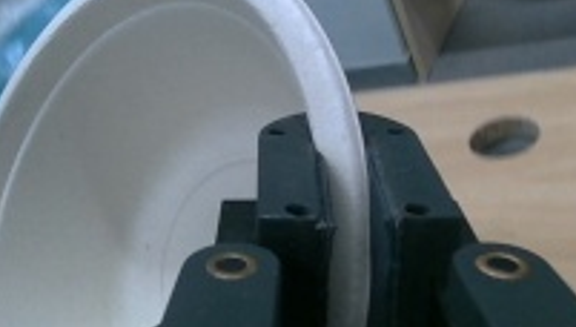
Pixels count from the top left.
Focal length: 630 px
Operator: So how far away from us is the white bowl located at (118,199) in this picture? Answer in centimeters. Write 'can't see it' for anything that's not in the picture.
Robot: 20.5
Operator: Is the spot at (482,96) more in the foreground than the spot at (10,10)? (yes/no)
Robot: No.
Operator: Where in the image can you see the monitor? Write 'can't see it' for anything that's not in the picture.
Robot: can't see it
